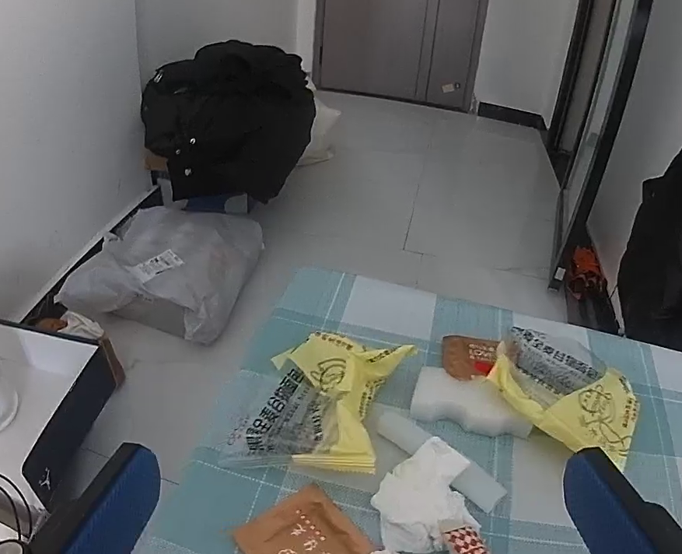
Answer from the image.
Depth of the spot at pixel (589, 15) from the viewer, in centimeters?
165.1 centimeters
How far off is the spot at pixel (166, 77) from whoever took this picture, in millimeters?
1108 millimeters
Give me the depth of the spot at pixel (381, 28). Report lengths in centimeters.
222.3 centimeters
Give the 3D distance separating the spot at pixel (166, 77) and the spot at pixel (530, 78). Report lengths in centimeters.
183.5 centimeters
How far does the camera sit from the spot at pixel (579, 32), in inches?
67.7 inches
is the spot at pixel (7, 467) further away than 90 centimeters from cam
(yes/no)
no
